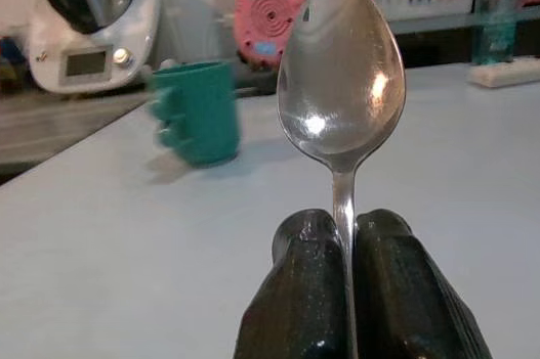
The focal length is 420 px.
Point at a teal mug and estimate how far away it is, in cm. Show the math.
Location: (195, 107)
Edge pixels: (160, 119), (235, 110)
Span in pixels = √((235 - 160)² + (119 - 110)²) = 76 px
True span ≈ 7.3 cm
Distance = focal length × true span / span in pixels = 420 × 7.3 / 76 = 40.3 cm
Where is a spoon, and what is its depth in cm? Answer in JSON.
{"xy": [340, 77], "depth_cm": 12.0}
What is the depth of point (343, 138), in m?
0.118
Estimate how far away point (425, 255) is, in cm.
7.6
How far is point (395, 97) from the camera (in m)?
0.118
